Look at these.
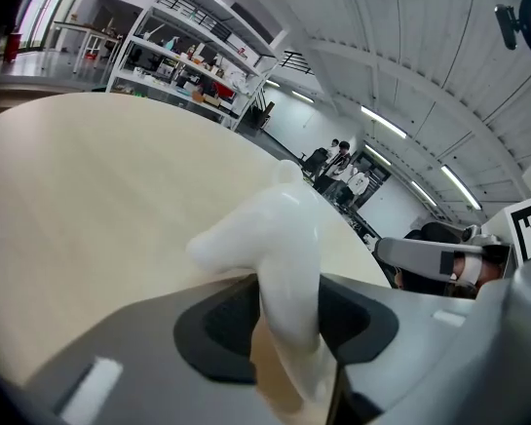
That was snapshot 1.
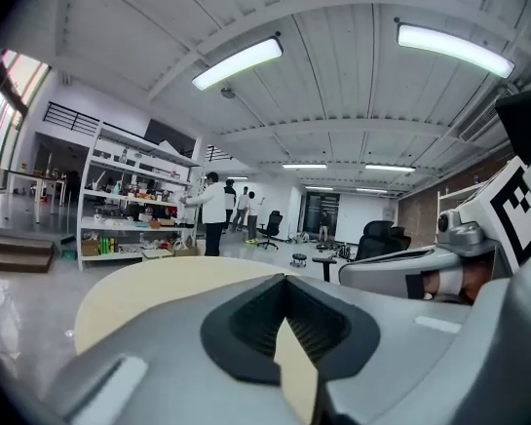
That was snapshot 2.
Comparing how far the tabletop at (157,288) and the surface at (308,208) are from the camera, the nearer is the tabletop at (157,288).
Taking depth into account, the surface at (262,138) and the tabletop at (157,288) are 11.6 feet apart.
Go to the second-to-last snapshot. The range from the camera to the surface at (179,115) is 1.3 feet.
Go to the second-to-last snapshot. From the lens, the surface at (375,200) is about 16.5 feet away.
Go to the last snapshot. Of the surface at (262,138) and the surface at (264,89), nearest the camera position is the surface at (264,89).
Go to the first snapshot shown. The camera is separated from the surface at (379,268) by 1.3 feet.
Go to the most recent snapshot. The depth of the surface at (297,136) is 9.8 feet.
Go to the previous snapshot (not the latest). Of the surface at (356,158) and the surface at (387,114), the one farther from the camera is the surface at (356,158).
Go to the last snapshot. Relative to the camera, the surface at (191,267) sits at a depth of 2.6 feet.
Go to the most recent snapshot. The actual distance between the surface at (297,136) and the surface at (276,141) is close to 2.0 feet.
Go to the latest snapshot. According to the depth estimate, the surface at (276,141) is 11.1 feet from the camera.
